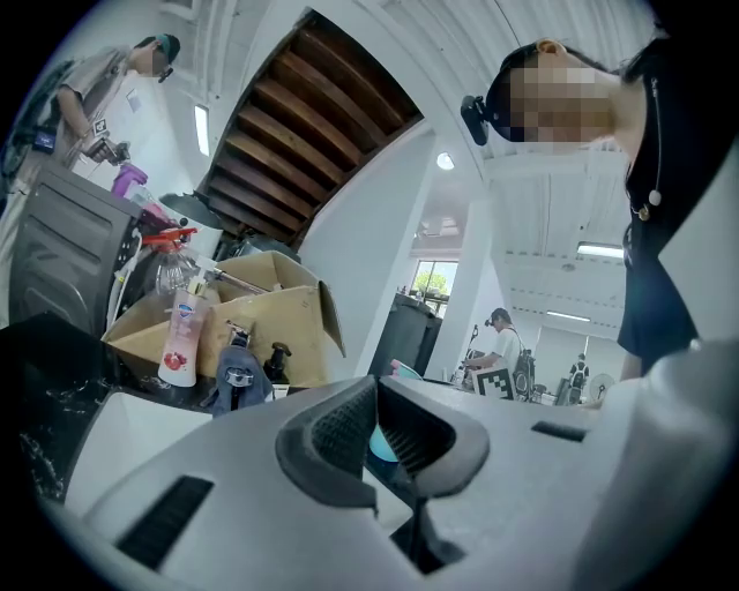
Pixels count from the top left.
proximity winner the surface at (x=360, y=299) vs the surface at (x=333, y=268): The surface at (x=360, y=299).
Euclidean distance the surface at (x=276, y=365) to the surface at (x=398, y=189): 1.3 metres.
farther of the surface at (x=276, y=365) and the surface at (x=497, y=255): The surface at (x=497, y=255).
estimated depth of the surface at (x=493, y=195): 1.5 metres.
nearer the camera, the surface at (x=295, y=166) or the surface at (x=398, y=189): The surface at (x=398, y=189).
